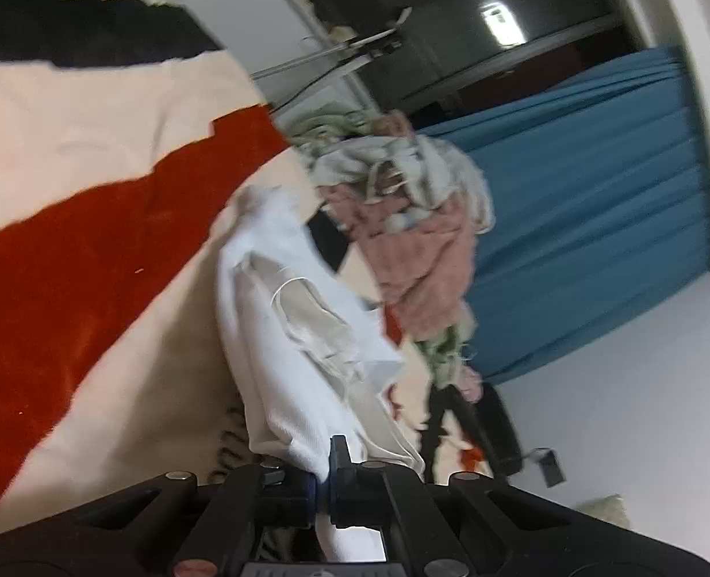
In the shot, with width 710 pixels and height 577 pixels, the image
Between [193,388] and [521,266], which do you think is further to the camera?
[521,266]

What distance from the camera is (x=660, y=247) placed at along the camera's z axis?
1.91m

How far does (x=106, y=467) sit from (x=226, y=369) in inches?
4.47

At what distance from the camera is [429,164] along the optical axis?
4.404 ft

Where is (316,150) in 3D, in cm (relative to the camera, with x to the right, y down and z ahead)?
(-12.0, -45.5, 134.9)

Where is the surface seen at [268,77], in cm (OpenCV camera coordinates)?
(-29.6, -77.5, 139.9)

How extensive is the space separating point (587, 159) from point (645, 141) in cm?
38.2

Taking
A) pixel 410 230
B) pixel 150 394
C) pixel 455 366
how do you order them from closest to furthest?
1. pixel 150 394
2. pixel 410 230
3. pixel 455 366

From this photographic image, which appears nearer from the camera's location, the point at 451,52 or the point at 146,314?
the point at 146,314

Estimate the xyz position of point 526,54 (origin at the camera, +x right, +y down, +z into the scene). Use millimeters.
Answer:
(803, -1104, 1656)

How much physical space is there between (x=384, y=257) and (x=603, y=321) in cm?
158.9

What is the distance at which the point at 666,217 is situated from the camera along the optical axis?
5.994 feet

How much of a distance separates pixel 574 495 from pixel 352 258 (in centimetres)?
154.9

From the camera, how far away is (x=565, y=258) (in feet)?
6.38

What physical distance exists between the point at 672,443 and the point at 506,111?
159.4 centimetres

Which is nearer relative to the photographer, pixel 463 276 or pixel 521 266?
pixel 463 276

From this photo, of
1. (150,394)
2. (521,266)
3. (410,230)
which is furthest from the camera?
(521,266)

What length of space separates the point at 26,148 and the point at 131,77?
0.549 ft

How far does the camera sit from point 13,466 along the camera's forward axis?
0.11 m

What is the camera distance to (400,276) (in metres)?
1.27

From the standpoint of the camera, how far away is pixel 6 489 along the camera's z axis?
102mm

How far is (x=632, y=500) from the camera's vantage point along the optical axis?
1.33m

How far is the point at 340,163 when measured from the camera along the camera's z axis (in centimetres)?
131.7
